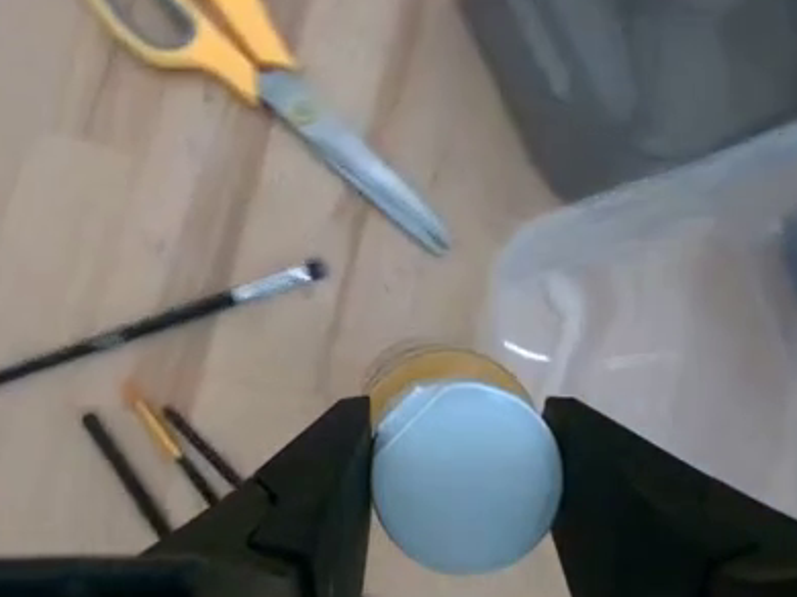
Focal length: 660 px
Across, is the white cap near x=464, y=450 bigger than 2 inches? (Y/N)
N.
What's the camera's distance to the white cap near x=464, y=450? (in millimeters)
Roughly 90 millimeters.
